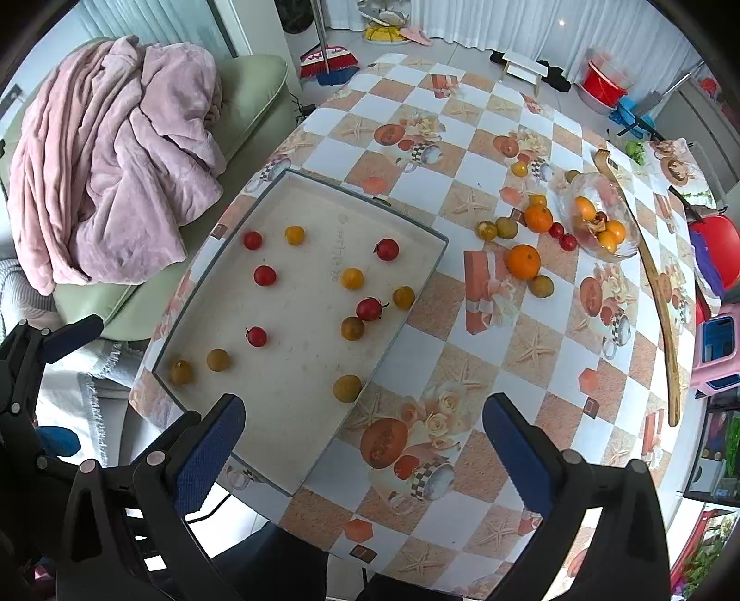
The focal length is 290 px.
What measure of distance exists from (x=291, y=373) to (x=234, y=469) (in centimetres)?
13.3

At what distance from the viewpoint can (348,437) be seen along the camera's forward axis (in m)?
0.26

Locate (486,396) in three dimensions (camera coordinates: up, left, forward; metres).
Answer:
(-0.080, -0.123, 0.256)

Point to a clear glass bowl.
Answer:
[596, 217]

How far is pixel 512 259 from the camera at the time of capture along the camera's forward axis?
0.874 feet

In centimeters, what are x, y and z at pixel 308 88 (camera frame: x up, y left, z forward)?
(127.6, 30.7, 120.3)

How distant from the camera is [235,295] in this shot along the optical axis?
11.76 inches

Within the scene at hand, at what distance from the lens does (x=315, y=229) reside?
0.31 m

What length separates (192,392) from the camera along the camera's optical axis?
10.93 inches

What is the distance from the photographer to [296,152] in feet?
1.12

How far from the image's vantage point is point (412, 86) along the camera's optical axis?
14.63 inches

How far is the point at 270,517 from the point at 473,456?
0.23m

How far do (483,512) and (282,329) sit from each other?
0.948 ft

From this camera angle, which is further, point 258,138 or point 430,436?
point 258,138

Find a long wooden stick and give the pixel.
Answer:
(662,301)

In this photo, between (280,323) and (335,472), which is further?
(280,323)

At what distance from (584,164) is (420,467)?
51.0 cm

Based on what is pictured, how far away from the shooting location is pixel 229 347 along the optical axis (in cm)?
28.6
